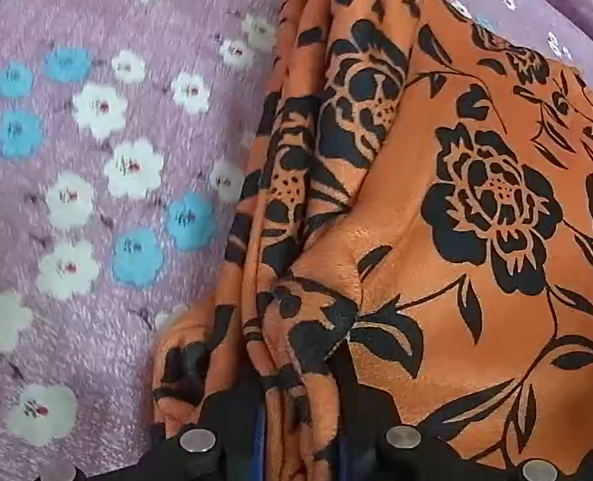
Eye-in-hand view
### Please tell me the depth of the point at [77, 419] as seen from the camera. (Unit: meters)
0.112 m

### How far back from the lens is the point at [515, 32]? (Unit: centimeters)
40.7 cm

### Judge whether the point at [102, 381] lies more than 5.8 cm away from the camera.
yes

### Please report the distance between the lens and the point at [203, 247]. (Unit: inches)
6.2 in

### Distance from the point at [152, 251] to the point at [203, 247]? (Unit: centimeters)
1.9 cm

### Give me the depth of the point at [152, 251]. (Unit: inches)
5.8 in

